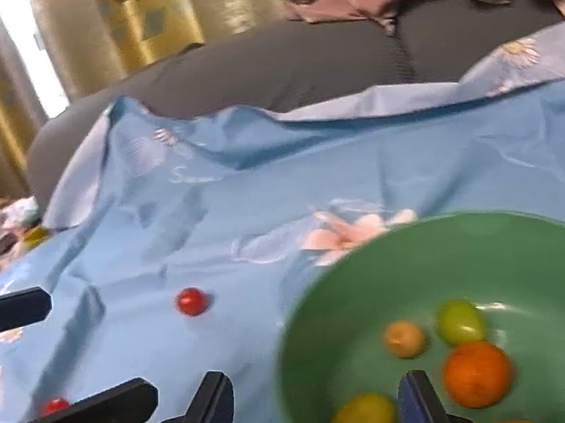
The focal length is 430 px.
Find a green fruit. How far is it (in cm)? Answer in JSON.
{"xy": [460, 321], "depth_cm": 26.8}
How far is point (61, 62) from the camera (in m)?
0.913
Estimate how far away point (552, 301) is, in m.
0.255
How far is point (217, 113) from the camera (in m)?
0.616
